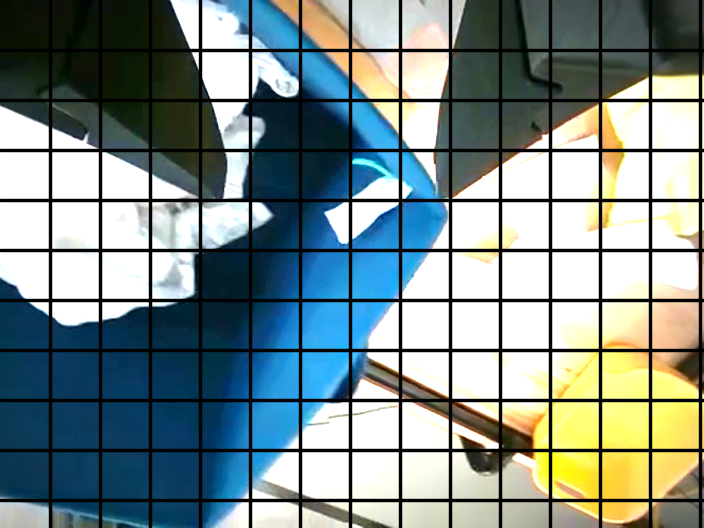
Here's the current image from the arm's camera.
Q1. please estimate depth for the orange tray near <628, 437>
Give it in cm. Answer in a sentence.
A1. From the viewpoint of this photo, the orange tray near <628, 437> is 62.3 cm away.

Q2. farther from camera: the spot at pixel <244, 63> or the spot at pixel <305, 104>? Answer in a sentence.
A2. Comparing how far the spot at pixel <244, 63> and the spot at pixel <305, 104> are from the camera, the farther is the spot at pixel <305, 104>.

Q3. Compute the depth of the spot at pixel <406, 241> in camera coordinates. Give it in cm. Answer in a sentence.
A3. As far as I can tell, the spot at pixel <406, 241> is 22.9 cm from the camera.

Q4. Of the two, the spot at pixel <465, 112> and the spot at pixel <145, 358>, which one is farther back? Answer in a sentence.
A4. Given the spot at pixel <465, 112> and the spot at pixel <145, 358>, the farther one from the lens is the spot at pixel <145, 358>.

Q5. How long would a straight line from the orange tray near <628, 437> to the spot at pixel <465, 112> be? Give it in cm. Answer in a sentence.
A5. The estimated distance from the spot at pixel <465, 112> to the orange tray near <628, 437> is 69.9 cm.

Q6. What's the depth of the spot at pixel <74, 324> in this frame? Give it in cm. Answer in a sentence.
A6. The z-distance from the camera to the spot at pixel <74, 324> is 36.1 cm.

